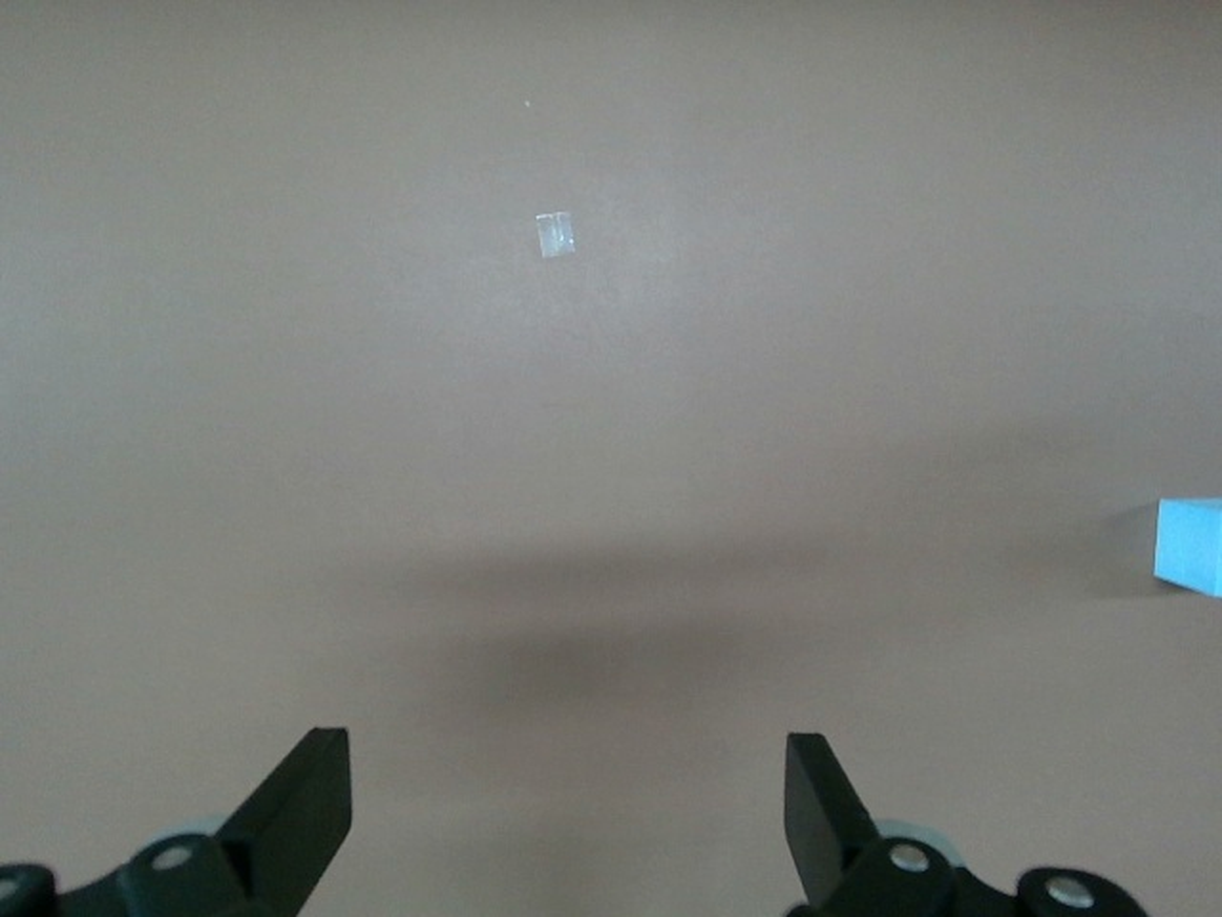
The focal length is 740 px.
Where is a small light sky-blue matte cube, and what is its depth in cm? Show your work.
Pixel: (1190, 524)
Edges: (1188, 499), (1188, 587)
Size in the image = 587 − 499 = 88 px
Actual size ≈ 6.6 cm
Depth = focal length × actual size / size in the image = 740 × 6.6 / 88 = 55.5 cm
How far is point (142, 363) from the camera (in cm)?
54.1
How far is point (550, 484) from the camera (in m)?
0.558
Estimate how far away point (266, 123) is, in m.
0.524
